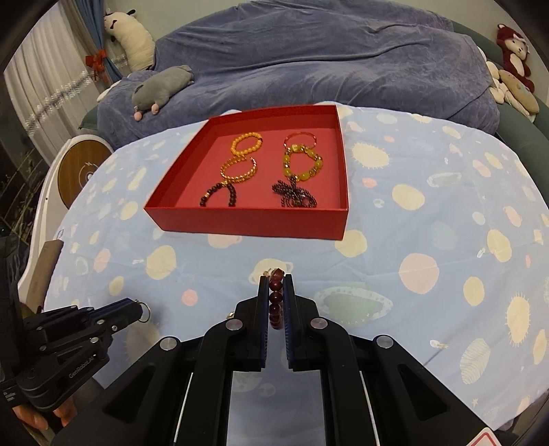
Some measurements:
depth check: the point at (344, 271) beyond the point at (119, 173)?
no
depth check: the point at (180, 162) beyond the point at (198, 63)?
no
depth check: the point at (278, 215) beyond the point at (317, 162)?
no
